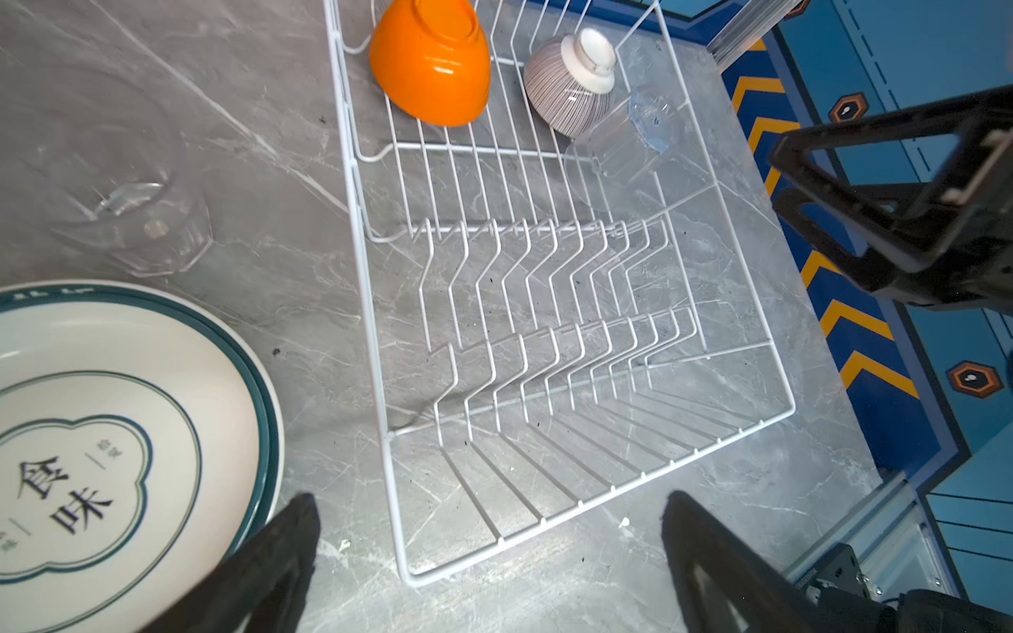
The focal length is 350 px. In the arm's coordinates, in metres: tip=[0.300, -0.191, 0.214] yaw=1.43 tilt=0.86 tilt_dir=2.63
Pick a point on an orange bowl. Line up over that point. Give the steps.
Orange bowl: pixel (433, 59)
Going straight down, the gripper lands at: (386, 464)
Gap right in the image ~ 0.001 m
Gap up in the image ~ 0.297 m
Image right, in the arm's axes = (cos(yaw), sin(yaw)) = (cos(1.43), sin(1.43)) = (0.140, 0.990)
Image up, in the arm's axes = (-sin(yaw), cos(yaw)) = (-0.990, 0.140)
Move = gap right * image right + gap up * image up = 0.001 * (0.140, 0.990) + 0.297 * (-0.990, 0.140) = (-0.294, 0.043) m
Target = tip + move = (0.300, -0.191) + (-0.294, 0.043) = (0.006, -0.148) m
Distance to move = sqrt((-0.294)**2 + 0.043**2) = 0.297 m
Already lined up (within 0.02 m)? 0.297 >= 0.02, so no
